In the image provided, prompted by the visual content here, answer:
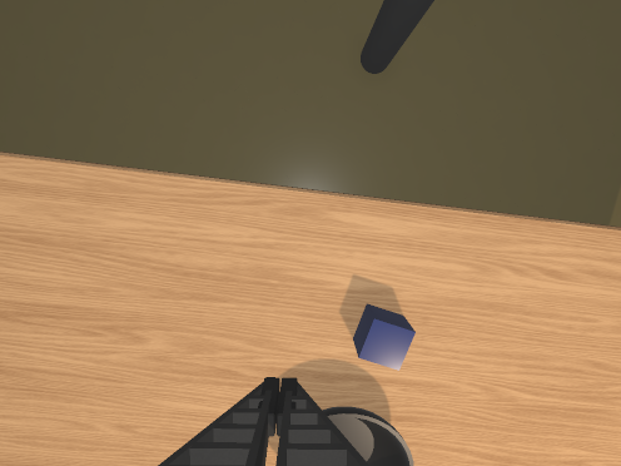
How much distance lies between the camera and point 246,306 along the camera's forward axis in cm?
26.3

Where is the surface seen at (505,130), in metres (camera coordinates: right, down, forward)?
(0.617, -0.321, 1.147)

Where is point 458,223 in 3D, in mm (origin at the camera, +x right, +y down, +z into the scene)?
(107, -6, 256)

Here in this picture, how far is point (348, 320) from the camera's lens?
266mm

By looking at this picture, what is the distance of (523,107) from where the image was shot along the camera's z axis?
3.733 feet

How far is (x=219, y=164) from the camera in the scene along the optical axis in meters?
1.15

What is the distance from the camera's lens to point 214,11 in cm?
108.7

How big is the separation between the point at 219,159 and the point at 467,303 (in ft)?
3.33

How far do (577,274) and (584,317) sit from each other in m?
0.04

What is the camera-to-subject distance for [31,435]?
276 mm

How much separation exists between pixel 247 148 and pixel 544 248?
1.00 meters

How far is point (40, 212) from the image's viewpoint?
9.88 inches

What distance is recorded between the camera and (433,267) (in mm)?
261

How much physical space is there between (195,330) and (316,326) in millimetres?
92
